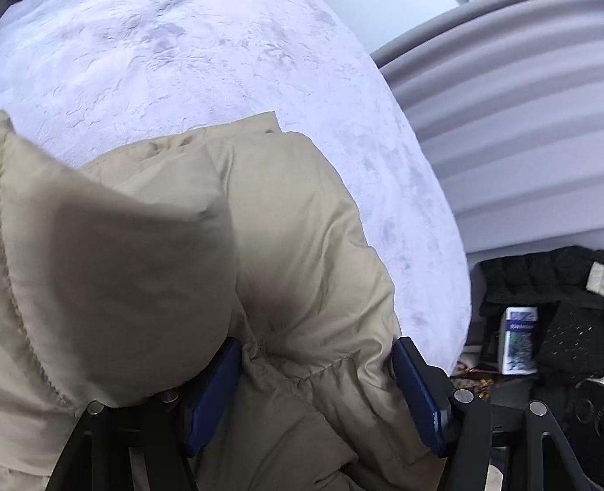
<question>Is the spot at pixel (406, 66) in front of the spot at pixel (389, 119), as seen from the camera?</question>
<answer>No.</answer>
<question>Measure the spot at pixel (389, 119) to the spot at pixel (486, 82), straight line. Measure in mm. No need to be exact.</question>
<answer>544 millimetres.</answer>
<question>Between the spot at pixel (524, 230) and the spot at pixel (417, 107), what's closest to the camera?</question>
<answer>The spot at pixel (524, 230).</answer>
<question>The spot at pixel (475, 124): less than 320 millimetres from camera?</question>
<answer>No.</answer>
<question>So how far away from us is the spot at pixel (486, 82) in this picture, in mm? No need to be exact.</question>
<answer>595 millimetres.</answer>
